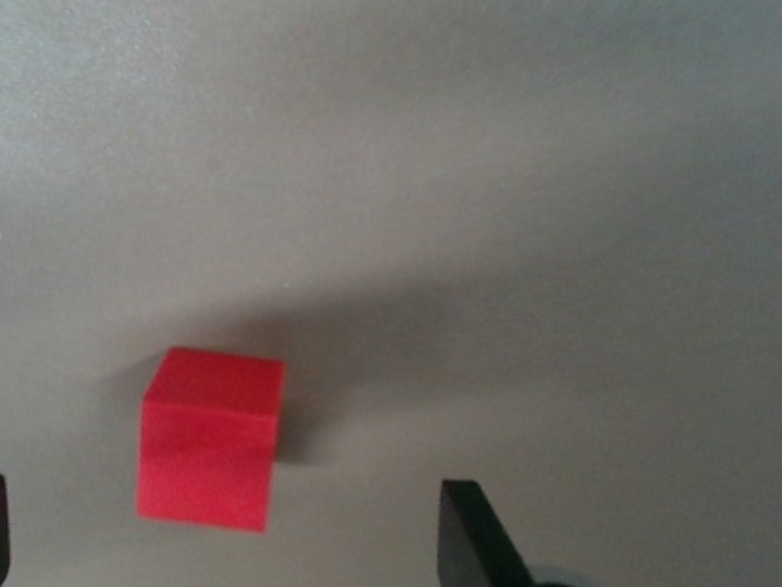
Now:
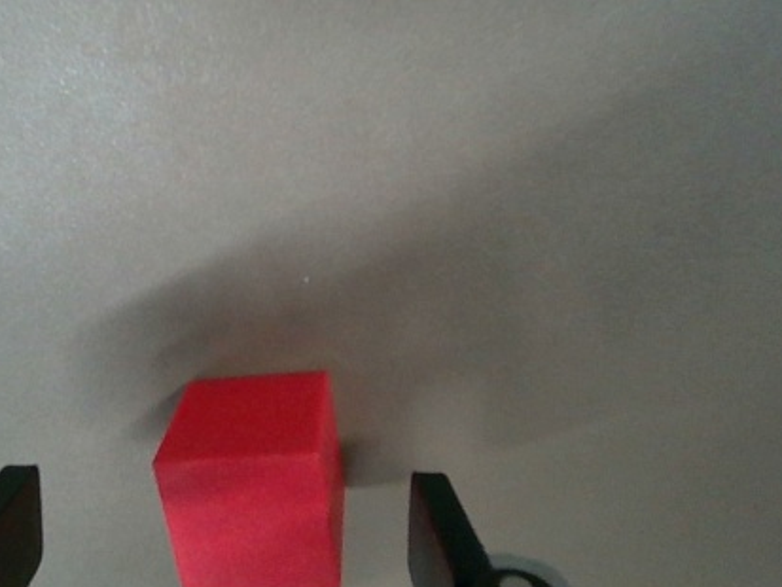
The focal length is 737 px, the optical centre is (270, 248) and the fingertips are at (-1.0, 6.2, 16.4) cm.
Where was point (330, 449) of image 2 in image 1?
[278, 416]
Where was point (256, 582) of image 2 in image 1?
[203, 514]
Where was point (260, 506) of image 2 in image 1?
[219, 453]
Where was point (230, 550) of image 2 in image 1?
[185, 484]
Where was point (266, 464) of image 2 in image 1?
[228, 420]
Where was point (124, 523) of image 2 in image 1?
[79, 457]
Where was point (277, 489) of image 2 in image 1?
[234, 442]
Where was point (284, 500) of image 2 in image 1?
[239, 451]
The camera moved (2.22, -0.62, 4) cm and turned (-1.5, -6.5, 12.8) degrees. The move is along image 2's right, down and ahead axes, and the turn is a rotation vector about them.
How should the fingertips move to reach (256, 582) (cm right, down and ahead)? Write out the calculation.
In image 1: (203, 514)
Lens distortion: small
Corrected for the turn = (203, 514) rotated by (1.5, 6.5, -12.8) degrees = (344, 492)
Disparity in y = 492 - 582 = -90 px
Pixels from centre = 492 - 248 = 244 px
Depth = (focal length * move down - pixels from centre * move ahead) / disparity = (737 * (-0.62) - 244 * 4) / (-90) = (-456.94 - 976) / (-90) = -1432.94 / (-90) = 15.9 cm
Right of the camera = (x - centre x) * depth / focal length = (256 - 270) * 15.9 / 737 = -0.3 cm
Down from the camera = (y - centre y) * depth / focal length = (582 - 248) * 15.9 / 737 = 7.2 cm
Offset = (right, down, depth) - fingertips = (-0.3, 7.2, 15.9) - (-1.0, 6.2, 16.4) = (0.7, 1.0, -0.5) cm
If I closed now, would that point be between the fingertips? yes
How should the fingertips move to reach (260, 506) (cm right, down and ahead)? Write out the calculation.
In image 1: (219, 453)
Lens distortion: small
Corrected for the turn = (219, 453) rotated by (1.5, 6.5, -12.8) degrees = (346, 430)
Disparity in x = 346 - 260 = 86 px
Pixels from centre = 346 - 270 = 76 px
Depth = (focal length * move right - pixels from centre * move ahead) / disparity = (737 * 2.22 - 76 * 4) / 86 = (1636.14 - 304) / 86 = 1332.14 / 86 = 15.5 cm
Right of the camera = (x - centre x) * depth / focal length = (260 - 270) * 15.5 / 737 = -0.2 cm
Down from the camera = (y - centre y) * depth / focal length = (506 - 248) * 15.5 / 737 = 5.4 cm
Offset = (right, down, depth) - fingertips = (-0.2, 5.4, 15.5) - (-1.0, 6.2, 16.4) = (0.8, -0.8, -0.9) cm
If I closed now, would that point be between the fingertips? yes
